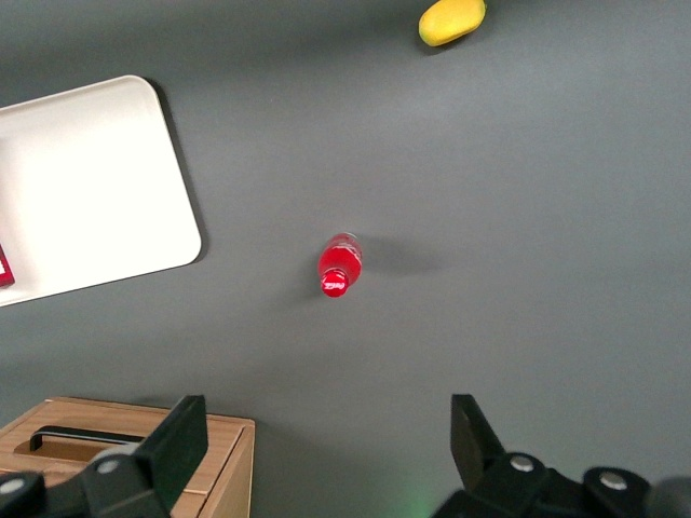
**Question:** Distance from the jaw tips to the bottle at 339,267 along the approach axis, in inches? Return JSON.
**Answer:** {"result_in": 12.0}

